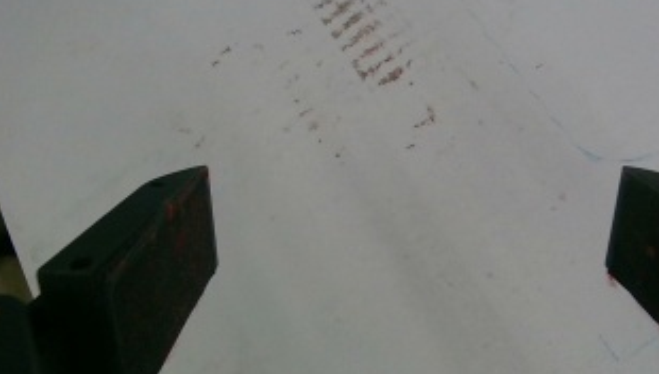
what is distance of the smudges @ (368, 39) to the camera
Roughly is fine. It's 250 mm away.
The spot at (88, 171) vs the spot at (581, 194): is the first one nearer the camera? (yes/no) No.
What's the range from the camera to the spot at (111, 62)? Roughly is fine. It's roughly 274 mm from the lens.
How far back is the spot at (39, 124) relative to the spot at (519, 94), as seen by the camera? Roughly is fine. Something like 42 mm.
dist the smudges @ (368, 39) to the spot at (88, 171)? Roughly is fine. Best guess: 169 mm.
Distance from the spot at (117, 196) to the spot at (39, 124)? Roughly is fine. About 68 mm.
